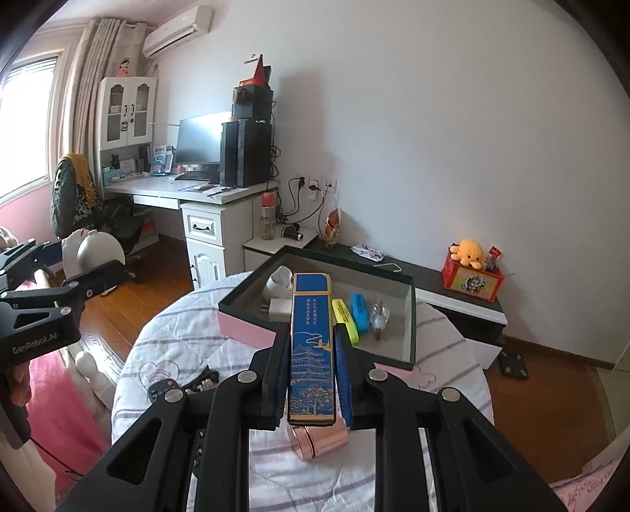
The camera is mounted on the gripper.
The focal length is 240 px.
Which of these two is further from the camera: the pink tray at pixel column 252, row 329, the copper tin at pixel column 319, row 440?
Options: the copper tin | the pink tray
the pink tray
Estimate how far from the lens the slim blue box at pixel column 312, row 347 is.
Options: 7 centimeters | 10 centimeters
10 centimeters
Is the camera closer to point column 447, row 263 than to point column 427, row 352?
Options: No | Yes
No
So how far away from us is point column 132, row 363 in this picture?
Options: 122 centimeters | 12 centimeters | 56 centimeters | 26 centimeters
26 centimeters
